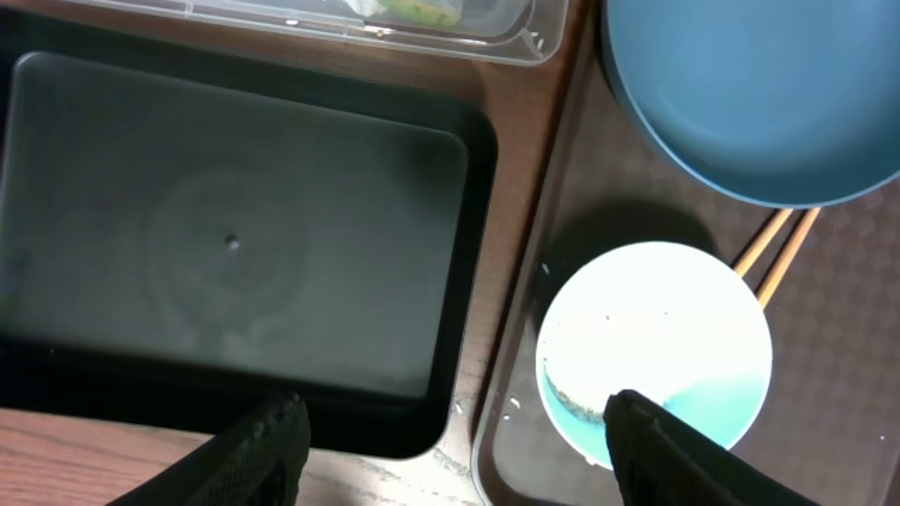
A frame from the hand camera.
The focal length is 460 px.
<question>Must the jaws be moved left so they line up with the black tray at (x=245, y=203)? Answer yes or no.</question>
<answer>yes</answer>
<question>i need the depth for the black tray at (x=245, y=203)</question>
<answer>about 26.2 cm</answer>
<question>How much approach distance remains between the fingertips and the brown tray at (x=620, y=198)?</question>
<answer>about 19.3 cm</answer>
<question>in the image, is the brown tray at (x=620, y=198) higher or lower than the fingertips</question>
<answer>higher</answer>
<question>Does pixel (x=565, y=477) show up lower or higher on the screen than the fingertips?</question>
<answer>lower</answer>
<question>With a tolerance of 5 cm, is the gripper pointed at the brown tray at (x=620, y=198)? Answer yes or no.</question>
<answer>no</answer>
